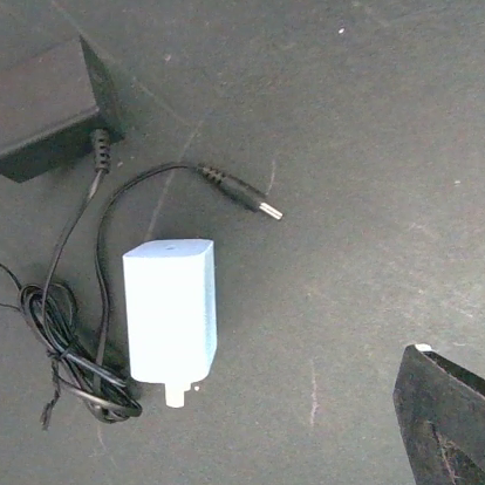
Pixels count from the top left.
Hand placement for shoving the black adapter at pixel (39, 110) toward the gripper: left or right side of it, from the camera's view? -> left
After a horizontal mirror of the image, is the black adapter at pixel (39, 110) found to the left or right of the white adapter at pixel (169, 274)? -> right
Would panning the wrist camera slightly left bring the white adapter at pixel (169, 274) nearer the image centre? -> yes
